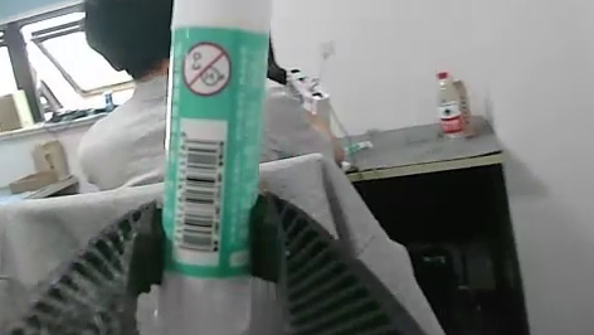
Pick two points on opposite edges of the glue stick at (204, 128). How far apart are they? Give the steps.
Real span ≈ 2.1 cm
Edge pixels: (167, 126), (262, 132)
Span in pixels = sqrt((262 - 167)^2 + (132 - 126)^2) = 95 px
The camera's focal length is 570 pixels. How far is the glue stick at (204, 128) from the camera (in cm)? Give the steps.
Depth = focal length * real span / span in pixels = 570 * 2.1 / 95 = 12.6 cm
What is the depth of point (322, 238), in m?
0.113
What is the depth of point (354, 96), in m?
2.097
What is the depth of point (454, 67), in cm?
196.3
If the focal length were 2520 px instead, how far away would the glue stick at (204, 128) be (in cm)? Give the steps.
Depth = focal length * real span / span in pixels = 2520 * 2.1 / 95 = 55.7 cm
